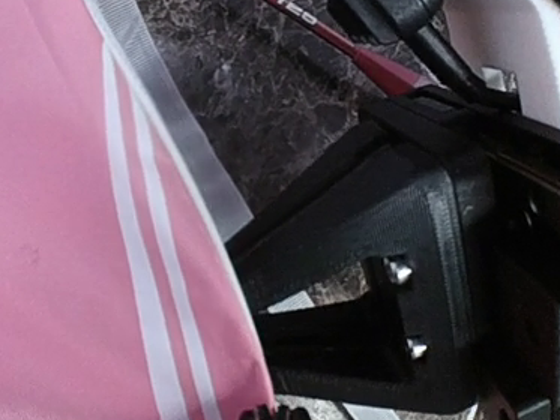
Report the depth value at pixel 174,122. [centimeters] 21.7 cm.
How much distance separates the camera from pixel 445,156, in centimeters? 9.9 cm.
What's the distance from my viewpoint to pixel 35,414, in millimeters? 113 mm.
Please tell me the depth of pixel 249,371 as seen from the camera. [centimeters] 10.1 cm.
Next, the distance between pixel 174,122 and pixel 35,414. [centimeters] 13.9 cm.
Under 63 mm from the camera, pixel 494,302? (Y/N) N.
